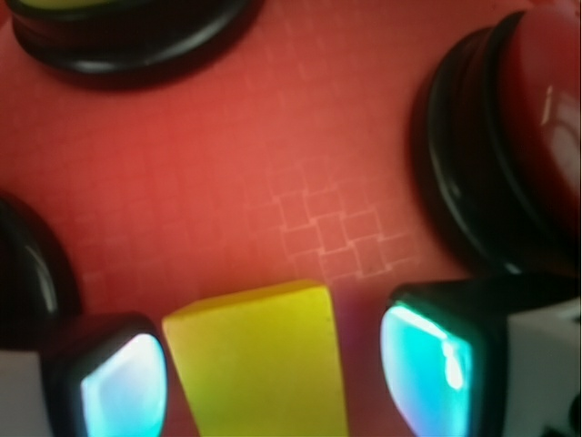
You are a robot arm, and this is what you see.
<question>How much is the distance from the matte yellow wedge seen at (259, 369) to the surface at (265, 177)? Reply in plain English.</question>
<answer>~48 mm</answer>
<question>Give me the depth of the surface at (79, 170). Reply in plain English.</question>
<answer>It's 82 mm away.</answer>
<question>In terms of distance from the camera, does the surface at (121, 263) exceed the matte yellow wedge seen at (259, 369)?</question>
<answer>Yep.</answer>
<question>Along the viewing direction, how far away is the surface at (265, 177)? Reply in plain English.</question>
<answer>It's about 82 mm away.</answer>
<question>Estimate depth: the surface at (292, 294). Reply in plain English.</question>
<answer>Depth: 51 mm.</answer>
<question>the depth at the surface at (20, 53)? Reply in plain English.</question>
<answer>Depth: 89 mm.</answer>
